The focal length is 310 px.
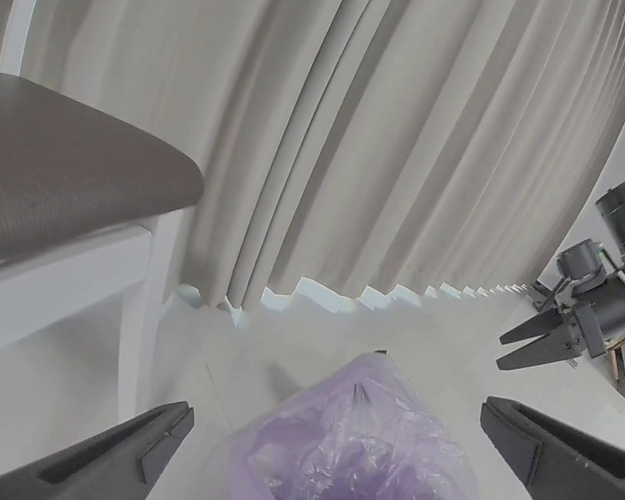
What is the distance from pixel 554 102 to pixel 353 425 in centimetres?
161.8

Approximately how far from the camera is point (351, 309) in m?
1.023

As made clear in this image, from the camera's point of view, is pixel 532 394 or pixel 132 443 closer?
pixel 132 443

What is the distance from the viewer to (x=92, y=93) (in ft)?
1.262

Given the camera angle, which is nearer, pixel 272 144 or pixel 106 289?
pixel 106 289

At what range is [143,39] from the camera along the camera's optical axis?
40.5cm

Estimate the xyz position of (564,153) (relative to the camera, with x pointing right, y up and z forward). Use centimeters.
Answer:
(144.6, 56.4, 143.2)

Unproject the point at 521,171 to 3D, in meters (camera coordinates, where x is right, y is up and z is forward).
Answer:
(0.995, 0.376, 1.281)

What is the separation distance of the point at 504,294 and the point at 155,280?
91.19 inches

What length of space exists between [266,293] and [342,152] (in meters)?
0.458

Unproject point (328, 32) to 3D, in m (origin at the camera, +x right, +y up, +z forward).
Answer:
(0.027, 0.409, 0.512)

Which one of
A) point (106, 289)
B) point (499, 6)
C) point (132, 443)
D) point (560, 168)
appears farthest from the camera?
point (560, 168)

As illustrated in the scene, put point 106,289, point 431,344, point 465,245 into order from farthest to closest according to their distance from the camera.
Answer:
point 465,245 → point 431,344 → point 106,289

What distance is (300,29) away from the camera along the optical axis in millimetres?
498

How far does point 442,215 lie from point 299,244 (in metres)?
0.618

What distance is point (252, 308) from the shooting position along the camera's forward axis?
77.0 cm

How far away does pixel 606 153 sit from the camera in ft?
6.463

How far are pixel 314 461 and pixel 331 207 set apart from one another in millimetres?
617

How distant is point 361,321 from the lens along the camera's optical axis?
3.232ft

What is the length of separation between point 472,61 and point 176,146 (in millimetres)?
779

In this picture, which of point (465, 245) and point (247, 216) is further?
point (465, 245)

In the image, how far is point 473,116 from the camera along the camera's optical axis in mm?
864

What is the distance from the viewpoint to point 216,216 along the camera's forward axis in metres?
0.656
